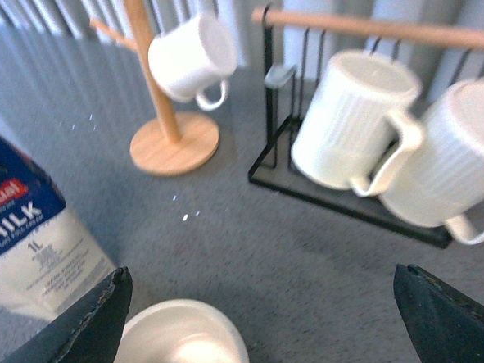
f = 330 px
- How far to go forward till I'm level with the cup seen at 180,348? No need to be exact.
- 10 cm ahead.
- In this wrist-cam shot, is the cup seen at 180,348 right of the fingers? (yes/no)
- no
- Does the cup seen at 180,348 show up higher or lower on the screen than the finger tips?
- The cup seen at 180,348 is lower in the frame.
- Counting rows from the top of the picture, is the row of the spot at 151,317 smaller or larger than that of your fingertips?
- The row number is larger for the spot at 151,317.
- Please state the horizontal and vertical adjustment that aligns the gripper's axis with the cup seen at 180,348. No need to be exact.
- The gripper should go 5 cm to the left and 18 cm down.
